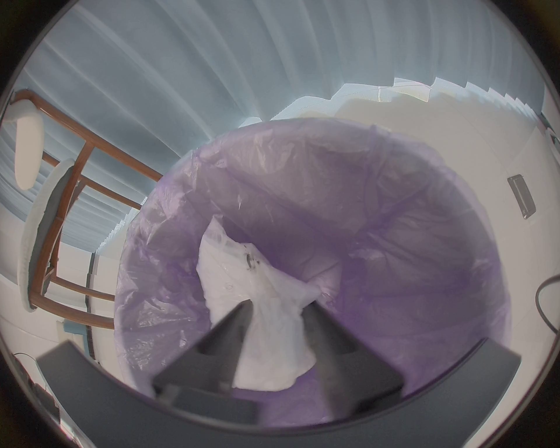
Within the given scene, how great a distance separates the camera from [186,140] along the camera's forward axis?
501mm

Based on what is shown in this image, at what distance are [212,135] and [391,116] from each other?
0.595 meters

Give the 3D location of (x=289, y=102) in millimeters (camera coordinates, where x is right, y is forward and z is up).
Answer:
(34, 440, 431)

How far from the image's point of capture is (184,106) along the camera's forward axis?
13.90 inches

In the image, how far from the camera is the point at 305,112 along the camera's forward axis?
17.83 inches

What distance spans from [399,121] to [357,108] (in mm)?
139

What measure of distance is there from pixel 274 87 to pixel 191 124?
1.160 ft

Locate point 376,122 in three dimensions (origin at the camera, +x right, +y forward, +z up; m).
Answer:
(0.273, 0.324, 0.287)

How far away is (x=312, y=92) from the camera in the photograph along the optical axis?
402 millimetres

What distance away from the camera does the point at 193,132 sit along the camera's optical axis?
0.502 metres

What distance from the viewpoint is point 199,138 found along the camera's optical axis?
53.4cm

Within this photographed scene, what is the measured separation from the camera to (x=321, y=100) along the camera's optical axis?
0.421 meters

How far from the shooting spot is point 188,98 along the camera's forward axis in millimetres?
336

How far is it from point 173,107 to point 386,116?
2.350 feet

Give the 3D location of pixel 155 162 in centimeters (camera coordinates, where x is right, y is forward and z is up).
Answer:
(-57.2, 54.0, 28.9)

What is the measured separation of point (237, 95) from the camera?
409 millimetres
